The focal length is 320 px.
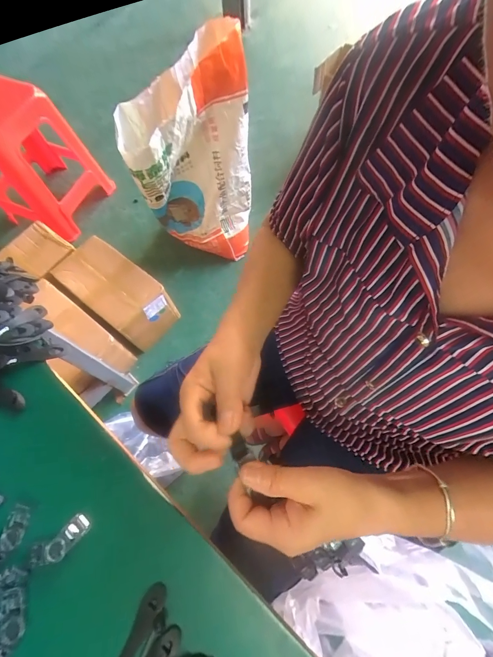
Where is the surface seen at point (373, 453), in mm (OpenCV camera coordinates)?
(161, 159, 400)

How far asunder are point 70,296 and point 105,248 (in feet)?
0.694

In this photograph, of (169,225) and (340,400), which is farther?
(169,225)

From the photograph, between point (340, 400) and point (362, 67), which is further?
point (340, 400)

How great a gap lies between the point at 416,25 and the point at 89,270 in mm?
1150

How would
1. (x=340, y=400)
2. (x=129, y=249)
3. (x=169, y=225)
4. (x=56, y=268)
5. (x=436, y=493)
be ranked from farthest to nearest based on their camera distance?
(x=129, y=249) > (x=169, y=225) > (x=56, y=268) > (x=340, y=400) > (x=436, y=493)

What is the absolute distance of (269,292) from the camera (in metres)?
0.370

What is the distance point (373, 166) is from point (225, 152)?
3.073 feet

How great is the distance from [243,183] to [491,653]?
146.9 centimetres

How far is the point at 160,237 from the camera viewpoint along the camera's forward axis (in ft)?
4.639

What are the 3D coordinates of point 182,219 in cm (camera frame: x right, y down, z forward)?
(-25.7, -44.0, 127.0)

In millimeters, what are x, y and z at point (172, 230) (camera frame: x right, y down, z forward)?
(-327, -430, 1386)

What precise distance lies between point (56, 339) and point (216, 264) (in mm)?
735

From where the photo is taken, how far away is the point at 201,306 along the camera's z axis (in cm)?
129.6

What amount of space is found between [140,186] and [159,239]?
43.2 centimetres

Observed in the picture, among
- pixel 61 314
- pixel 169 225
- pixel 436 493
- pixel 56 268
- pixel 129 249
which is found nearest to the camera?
pixel 436 493

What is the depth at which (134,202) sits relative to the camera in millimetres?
1639

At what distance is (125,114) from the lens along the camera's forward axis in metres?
0.862

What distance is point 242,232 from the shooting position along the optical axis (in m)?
1.274

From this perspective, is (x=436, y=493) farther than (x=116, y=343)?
No

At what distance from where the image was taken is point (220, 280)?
132.8cm

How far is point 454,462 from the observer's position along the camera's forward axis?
298 mm

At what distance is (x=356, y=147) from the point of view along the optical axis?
0.217 metres
